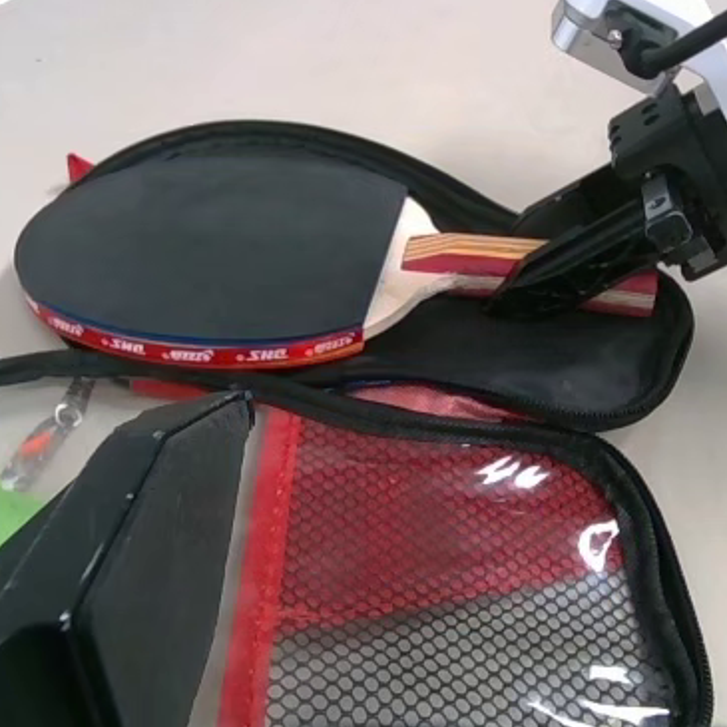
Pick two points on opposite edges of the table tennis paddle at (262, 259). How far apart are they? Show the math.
Real size ≈ 20.7 cm
Opposite edges: (14, 259), (518, 259)
Apparent size = 518 − 14 = 504 px
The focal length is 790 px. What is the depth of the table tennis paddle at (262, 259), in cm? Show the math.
Depth = focal length × real size ÷ apparent size = 790 × 20.7 ÷ 504 = 32.4 cm
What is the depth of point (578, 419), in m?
0.254
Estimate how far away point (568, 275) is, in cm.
28.0
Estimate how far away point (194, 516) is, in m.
0.081
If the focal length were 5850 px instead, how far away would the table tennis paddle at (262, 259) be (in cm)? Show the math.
Depth = focal length × real size ÷ apparent size = 5850 × 20.7 ÷ 504 = 240.3 cm
